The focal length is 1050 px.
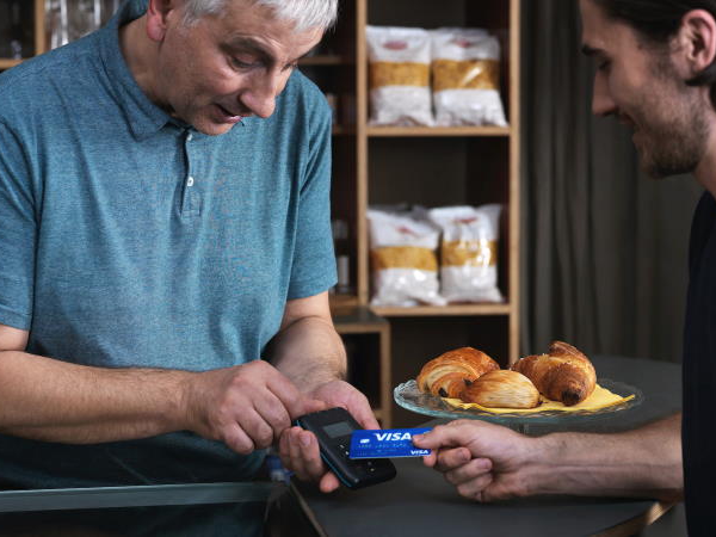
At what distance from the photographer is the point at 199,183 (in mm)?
1450

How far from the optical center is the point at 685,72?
1115mm

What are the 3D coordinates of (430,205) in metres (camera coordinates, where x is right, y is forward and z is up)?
(0.26, 3.74, 0.22)

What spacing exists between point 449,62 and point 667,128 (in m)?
2.16

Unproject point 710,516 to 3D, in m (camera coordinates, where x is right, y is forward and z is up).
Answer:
(0.36, 1.09, -0.25)

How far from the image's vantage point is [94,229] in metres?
1.38

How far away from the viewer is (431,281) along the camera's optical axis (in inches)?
129

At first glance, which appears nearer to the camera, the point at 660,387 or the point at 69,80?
the point at 69,80

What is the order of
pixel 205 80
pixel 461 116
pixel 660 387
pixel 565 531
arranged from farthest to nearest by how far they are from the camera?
pixel 461 116 > pixel 660 387 > pixel 205 80 > pixel 565 531

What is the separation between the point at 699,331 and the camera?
114cm

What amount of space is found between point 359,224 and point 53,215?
76.9 inches

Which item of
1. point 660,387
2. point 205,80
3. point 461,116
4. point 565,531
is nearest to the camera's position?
point 565,531

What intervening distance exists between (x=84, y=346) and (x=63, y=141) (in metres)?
0.27

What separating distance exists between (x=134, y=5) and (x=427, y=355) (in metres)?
2.48

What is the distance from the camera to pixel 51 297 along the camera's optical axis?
1.36 metres

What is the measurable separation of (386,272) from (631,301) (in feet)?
3.27

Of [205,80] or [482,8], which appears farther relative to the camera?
[482,8]

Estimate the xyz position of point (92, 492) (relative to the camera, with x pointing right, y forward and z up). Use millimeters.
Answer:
(-292, 1152, -246)

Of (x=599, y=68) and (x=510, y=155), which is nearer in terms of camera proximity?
(x=599, y=68)

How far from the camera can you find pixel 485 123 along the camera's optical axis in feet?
10.7

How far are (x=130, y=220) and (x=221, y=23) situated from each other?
0.30 meters

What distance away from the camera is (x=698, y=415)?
112 cm

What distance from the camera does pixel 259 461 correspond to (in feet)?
5.00
